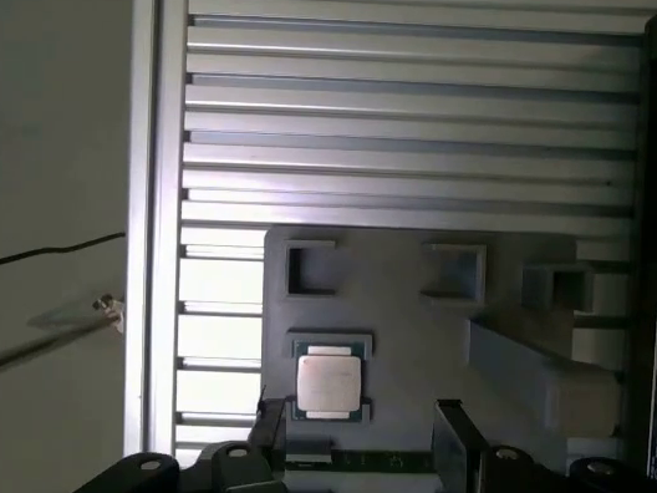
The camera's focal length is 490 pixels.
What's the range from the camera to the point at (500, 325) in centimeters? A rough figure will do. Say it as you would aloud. Thirty-four centimetres
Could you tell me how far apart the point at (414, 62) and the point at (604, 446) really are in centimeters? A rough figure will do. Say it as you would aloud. Thirty-one centimetres
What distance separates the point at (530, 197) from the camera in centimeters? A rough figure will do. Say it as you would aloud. Thirty-five centimetres
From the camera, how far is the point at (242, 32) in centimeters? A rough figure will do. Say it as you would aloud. Thirty-four centimetres
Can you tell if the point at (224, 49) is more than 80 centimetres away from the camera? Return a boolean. False
